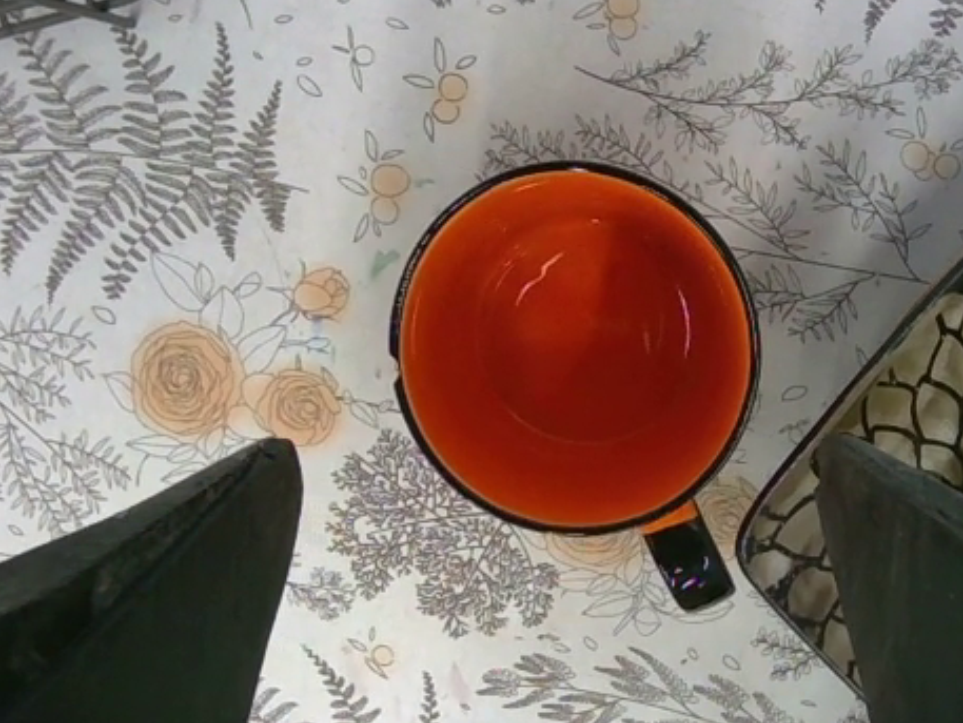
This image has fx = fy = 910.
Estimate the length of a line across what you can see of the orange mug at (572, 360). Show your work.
Actual size: about 8.8 cm
Endpoints: (552, 533), (596, 164)
Size in pixels = sqrt((596 - 552)^2 + (533 - 164)^2) = 372 px
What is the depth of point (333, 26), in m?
0.299
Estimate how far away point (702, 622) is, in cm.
30.5
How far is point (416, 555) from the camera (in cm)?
31.0
